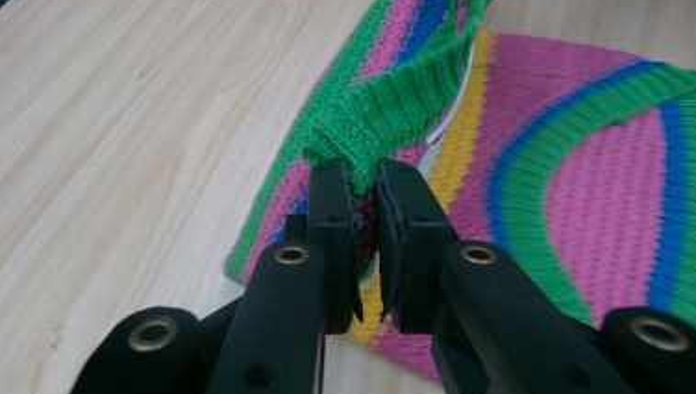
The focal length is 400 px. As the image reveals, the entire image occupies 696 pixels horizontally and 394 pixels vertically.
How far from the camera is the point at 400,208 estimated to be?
85 mm

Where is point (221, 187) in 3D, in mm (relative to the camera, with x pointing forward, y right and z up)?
(199, -64, 5)

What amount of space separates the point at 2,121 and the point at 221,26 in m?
0.153

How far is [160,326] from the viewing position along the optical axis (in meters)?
0.061

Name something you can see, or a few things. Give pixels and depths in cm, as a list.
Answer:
- knit [587, 163]: 17.1 cm

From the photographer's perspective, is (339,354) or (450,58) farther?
(339,354)

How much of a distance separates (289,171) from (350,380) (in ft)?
0.262

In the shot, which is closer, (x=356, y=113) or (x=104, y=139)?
(x=356, y=113)

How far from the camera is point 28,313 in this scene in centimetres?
18.1

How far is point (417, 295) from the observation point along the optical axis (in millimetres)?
83

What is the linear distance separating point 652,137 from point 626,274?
6.3cm

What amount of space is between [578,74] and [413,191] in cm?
14.7

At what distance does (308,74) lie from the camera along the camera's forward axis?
22.7 cm

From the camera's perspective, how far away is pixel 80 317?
0.176 metres

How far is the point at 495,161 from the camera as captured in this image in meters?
0.176

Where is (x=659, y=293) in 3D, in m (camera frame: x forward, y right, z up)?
(0.146, 0.110, -0.034)

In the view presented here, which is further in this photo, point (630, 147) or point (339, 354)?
point (630, 147)

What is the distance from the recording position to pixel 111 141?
0.225 m
